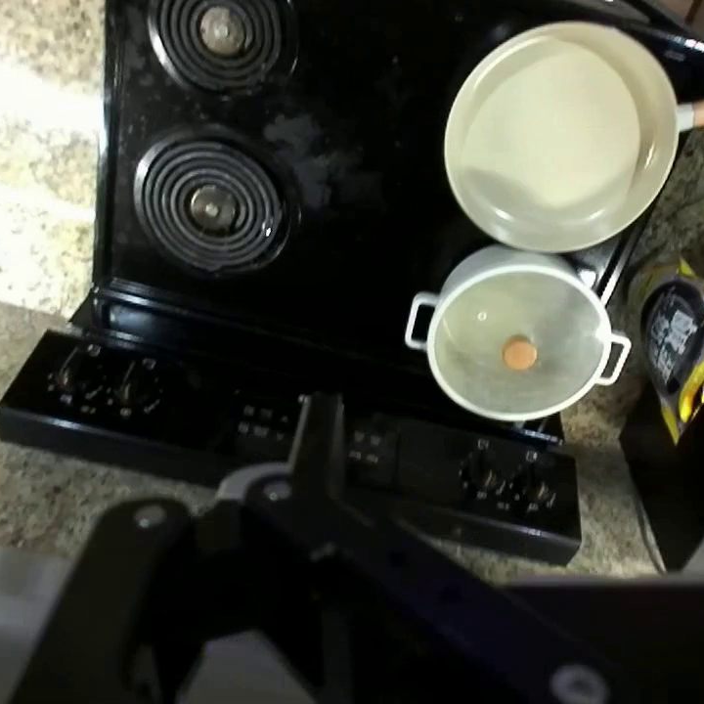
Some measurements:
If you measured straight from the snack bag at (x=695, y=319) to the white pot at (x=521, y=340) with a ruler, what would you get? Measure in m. I'd say 0.21 m.
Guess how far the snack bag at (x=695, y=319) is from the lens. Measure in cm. The camera is 87 cm from the snack bag at (x=695, y=319).
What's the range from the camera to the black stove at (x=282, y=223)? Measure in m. Approximately 0.91 m.
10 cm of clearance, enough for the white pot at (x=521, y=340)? no
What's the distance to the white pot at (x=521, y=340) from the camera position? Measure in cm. Maybe 90 cm.
